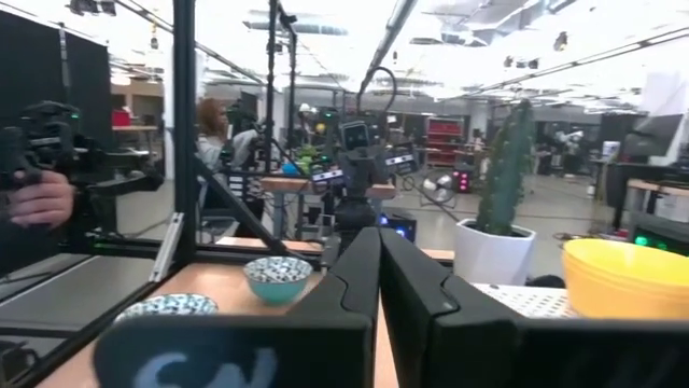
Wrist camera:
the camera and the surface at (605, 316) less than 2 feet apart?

Yes

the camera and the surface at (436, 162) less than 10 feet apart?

No

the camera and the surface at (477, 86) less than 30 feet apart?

Yes

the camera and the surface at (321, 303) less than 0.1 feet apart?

No

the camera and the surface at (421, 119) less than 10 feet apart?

No

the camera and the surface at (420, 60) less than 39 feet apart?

Yes

